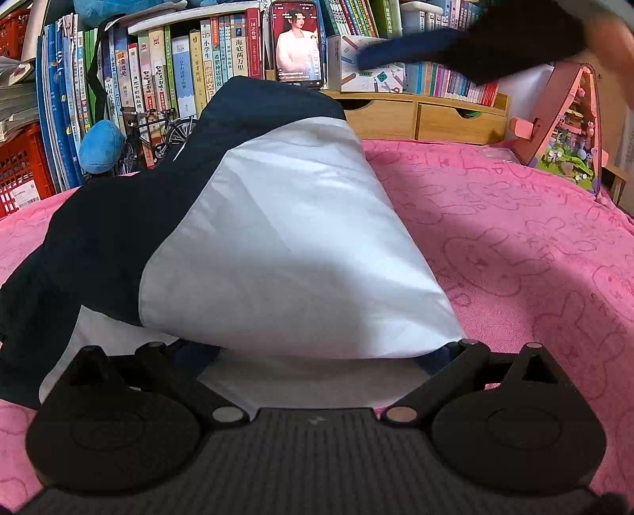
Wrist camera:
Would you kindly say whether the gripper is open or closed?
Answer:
Open
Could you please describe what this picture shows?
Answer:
A black gripper is at a piece of black and white fabric on a pink bed cover, with a row of books, a small model bicycle and a pink toy house in the background.
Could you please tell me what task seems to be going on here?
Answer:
Handling or folding a garment
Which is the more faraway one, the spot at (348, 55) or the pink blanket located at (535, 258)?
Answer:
The spot at (348, 55).
